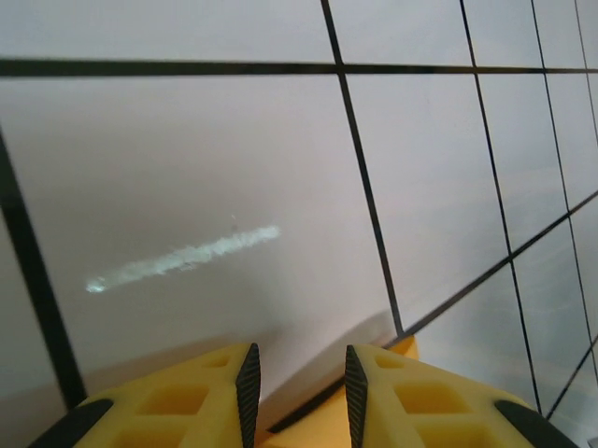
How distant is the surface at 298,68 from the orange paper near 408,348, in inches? Around 4.0 inches.
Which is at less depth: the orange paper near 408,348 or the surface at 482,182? The orange paper near 408,348.
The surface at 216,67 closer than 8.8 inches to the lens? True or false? True.
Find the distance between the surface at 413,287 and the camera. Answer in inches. Around 5.7 inches.
